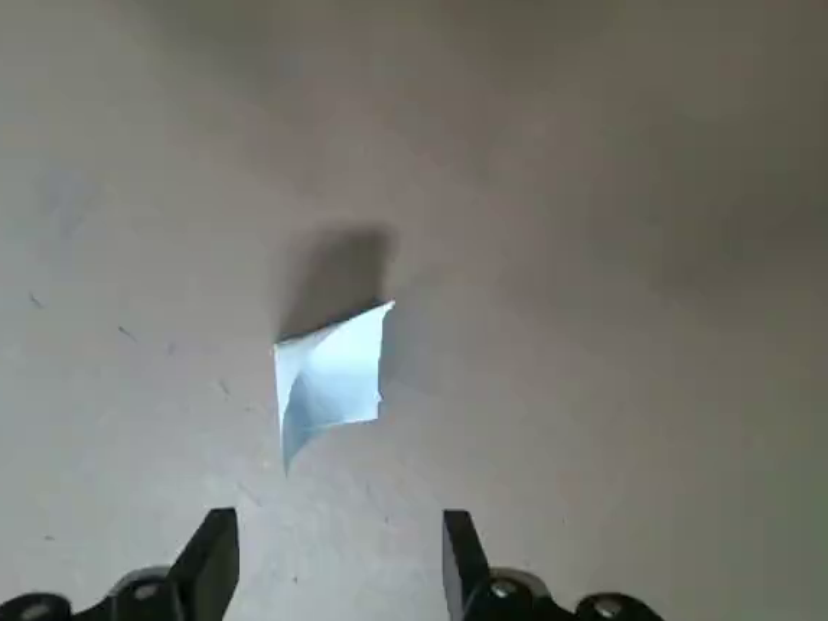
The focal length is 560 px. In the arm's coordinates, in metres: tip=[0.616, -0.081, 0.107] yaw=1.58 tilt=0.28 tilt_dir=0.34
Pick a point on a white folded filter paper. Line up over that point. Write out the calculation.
White folded filter paper: at (333, 377)
Spot straight below the gripper: (334, 385)
Offset right in the image ≈ 0.000 m
Offset up in the image ≈ 0.005 m
Image right, in the arm's axes = (cos(yaw), sin(yaw)) = (cos(1.58), sin(1.58)) = (-0.009, 1.000)
Image up, in the arm's axes = (-sin(yaw), cos(yaw)) = (-1.000, -0.009)
Move = offset right * image right + offset up * image up = 0.000 * (-0.009, 1.000) + 0.005 * (-1.000, -0.009) = (-0.005, 0.000) m
Target = tip + move = (0.616, -0.081) + (-0.005, 0.000) = (0.611, -0.081) m
Length of the move = sqrt((-0.005)^2 + 0.000^2) = 0.005 m
Lined up to begin with (within 0.02 m)? 0.005 < 0.02, so yes
